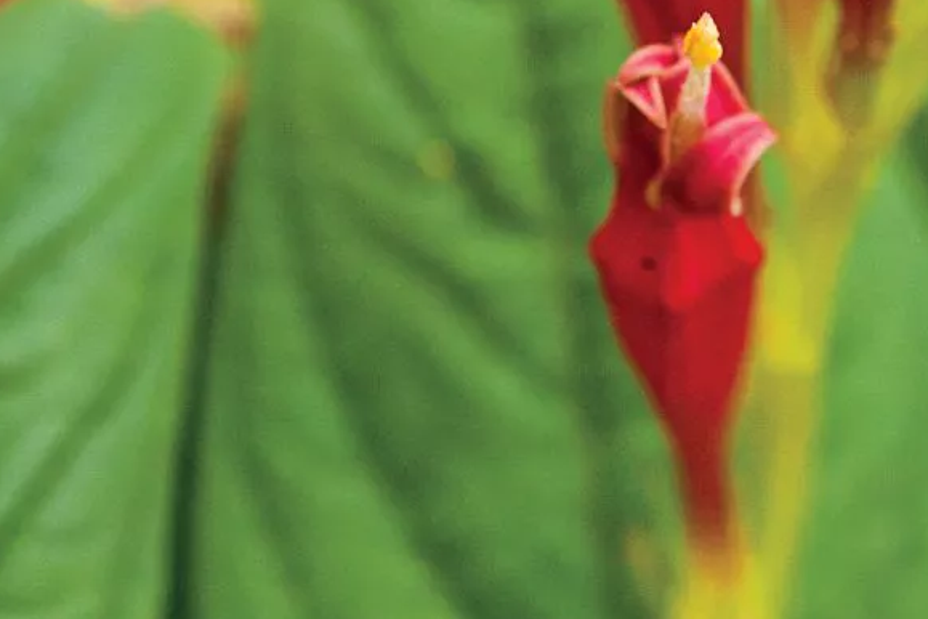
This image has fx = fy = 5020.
Question: From the viewpoint of this shot, is the green leaf located at (420, 295) under 50 cm away? (yes/no)
Answer: Yes

Question: Guess how far the red flower tube located at (686, 250) is from the lens.
Answer: 23.7 cm

Question: distance from camera to pixel (497, 520)?
Answer: 26.9 cm

Question: How far off is pixel (757, 475) from whoever took this picture?
Answer: 26.1 cm

Question: how far apart pixel (497, 520) and the green leaf located at (420, 295)
Answer: 1.4 cm

Question: Depth reading at pixel (306, 177)?
Answer: 26.0 cm

Question: Give the depth of pixel (319, 52) relative to the camera.
Answer: 25.9 cm

